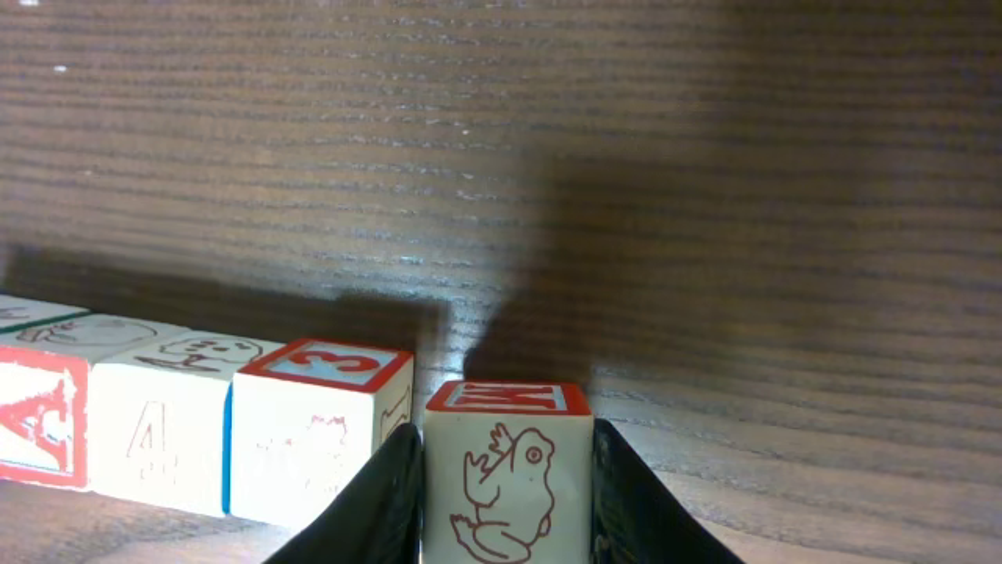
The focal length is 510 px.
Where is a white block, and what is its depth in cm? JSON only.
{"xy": [506, 428], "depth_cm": 8.3}
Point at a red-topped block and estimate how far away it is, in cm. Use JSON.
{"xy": [321, 397], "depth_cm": 9.7}
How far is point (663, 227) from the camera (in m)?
0.113
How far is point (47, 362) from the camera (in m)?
0.103
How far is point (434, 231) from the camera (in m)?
0.120
